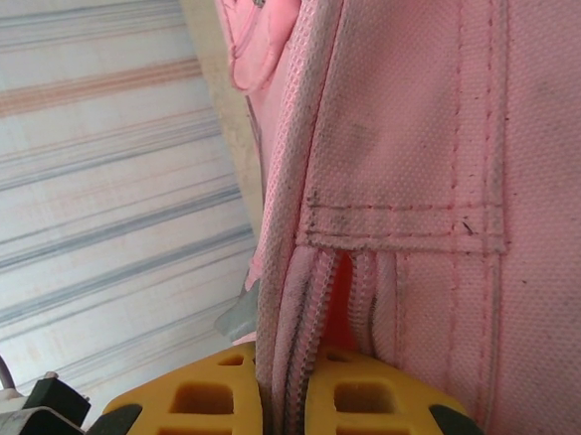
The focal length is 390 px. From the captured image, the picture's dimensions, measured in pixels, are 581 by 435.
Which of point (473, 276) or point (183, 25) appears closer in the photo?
point (473, 276)

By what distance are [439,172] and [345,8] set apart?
0.03 metres

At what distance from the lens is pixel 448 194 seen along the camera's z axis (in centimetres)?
6.9

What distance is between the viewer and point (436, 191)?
0.07m

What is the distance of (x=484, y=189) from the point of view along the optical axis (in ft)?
0.22

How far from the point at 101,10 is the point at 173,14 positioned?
0.11 metres

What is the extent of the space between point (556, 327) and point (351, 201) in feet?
0.14

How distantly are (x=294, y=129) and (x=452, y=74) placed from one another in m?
0.03

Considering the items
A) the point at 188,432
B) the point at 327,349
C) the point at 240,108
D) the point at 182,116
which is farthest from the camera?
the point at 182,116

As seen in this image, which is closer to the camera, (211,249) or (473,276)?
(473,276)

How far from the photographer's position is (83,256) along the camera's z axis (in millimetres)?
602

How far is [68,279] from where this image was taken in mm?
595

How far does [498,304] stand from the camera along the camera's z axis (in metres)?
0.07

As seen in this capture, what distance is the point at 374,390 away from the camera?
7.2 centimetres

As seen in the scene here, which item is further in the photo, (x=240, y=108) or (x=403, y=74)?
(x=240, y=108)

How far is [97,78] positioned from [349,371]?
0.65 meters

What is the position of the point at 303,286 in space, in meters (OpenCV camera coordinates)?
(0.002, 0.012, 0.067)

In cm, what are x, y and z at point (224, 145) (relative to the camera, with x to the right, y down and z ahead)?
(-11.6, -12.6, 67.9)

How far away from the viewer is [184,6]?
56.0 centimetres

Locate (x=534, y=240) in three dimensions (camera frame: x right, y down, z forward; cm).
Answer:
(4.2, 0.4, 6.6)

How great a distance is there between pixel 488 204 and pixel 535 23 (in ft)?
0.10

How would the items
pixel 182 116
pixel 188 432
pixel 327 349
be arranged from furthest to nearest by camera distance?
pixel 182 116 → pixel 327 349 → pixel 188 432

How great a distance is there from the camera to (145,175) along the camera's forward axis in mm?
634
